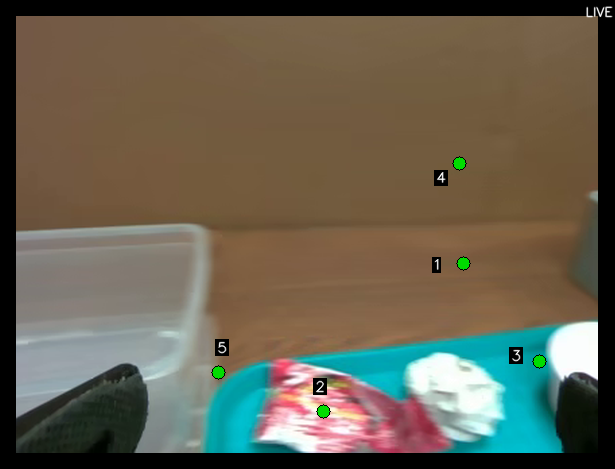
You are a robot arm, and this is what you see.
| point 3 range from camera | 371 mm |
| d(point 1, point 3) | 188 mm |
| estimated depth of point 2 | 309 mm |
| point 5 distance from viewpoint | 377 mm |
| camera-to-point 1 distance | 542 mm |
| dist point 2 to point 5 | 110 mm |
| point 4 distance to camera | 619 mm |
